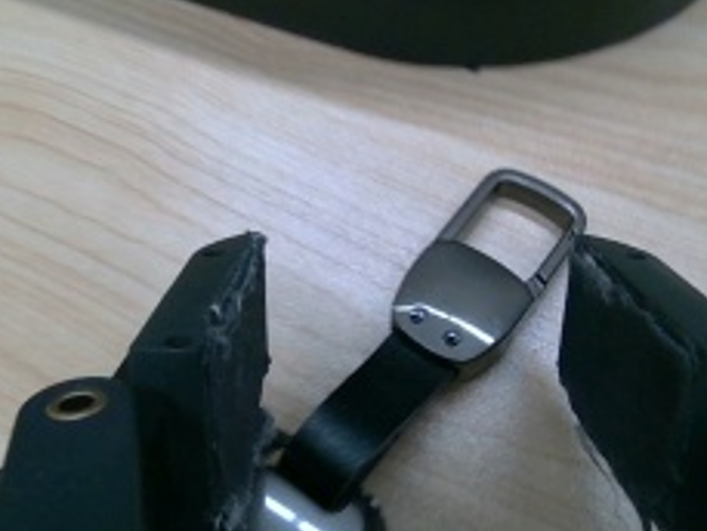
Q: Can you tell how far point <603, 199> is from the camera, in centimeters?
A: ~13.1cm.
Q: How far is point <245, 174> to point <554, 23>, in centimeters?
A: ~7.1cm.
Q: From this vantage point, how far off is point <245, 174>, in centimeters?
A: ~13.8cm.
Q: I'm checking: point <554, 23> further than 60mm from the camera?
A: Yes.
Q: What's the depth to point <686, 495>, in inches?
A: ~2.7in.
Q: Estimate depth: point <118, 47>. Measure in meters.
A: ~0.157m.
